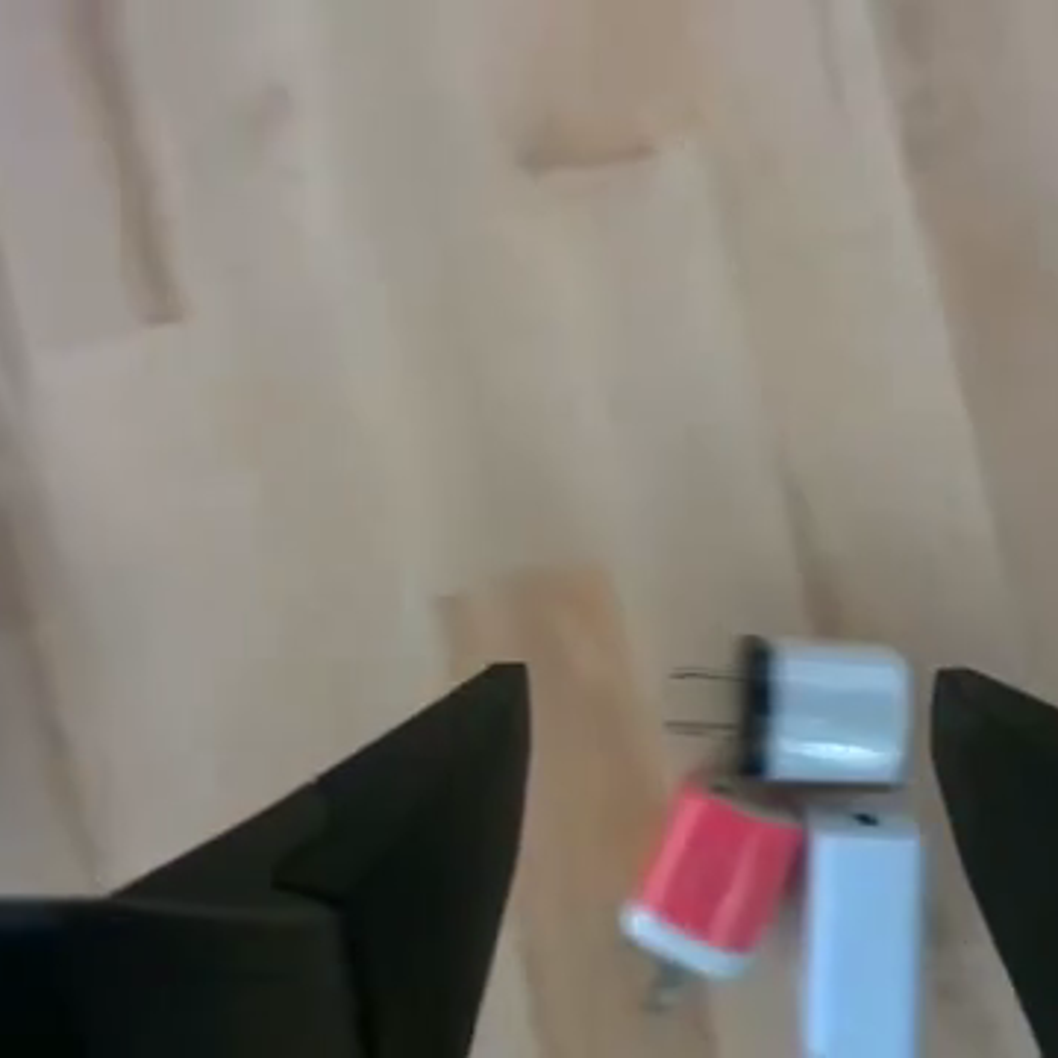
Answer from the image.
Question: If this image were displayed normally, would the red-and-white roll show up on the right or left half?
Answer: right

Question: If you slide a sheet of paper up over the printed photo from its bottom edge, which of the white plug adapter or the red-and-white roll gets hidden first?
Answer: the red-and-white roll

Question: Trimming the picture strip by strip from its bottom, does the white plug adapter survive longer than the red-and-white roll?
Answer: yes

Question: If this image were projected onto a see-through screen, is the white plug adapter on the right or left for viewers behind the screen?
Answer: left

